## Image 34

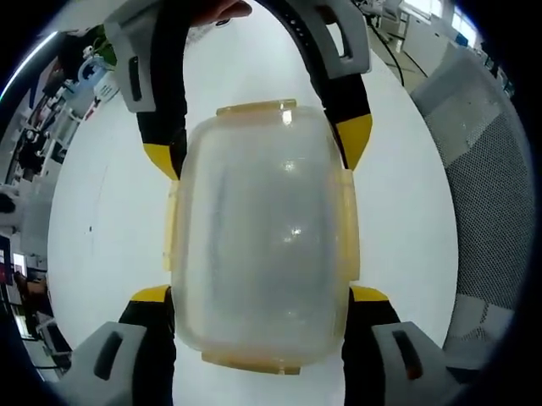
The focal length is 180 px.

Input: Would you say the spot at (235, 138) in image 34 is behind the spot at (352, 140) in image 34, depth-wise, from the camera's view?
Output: yes
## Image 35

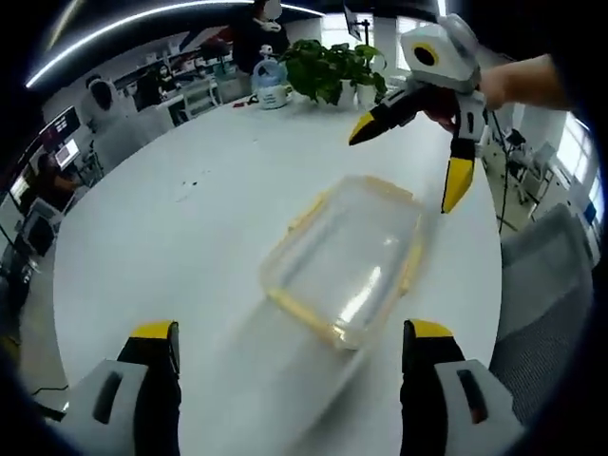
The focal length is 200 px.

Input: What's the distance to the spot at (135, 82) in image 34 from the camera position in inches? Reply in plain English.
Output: It's 2.2 inches away.
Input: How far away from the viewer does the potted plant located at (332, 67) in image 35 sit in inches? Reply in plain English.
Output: I'd estimate 18.6 inches.
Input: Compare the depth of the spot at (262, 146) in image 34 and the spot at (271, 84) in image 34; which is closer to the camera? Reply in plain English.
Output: The nearer one is the spot at (262, 146) in image 34.
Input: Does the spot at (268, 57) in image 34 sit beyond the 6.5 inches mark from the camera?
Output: yes
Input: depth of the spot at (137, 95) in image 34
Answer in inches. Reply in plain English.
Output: It's about 2.4 inches away.
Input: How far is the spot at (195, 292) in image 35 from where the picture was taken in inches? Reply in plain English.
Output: The spot at (195, 292) in image 35 sits about 8.6 inches away.
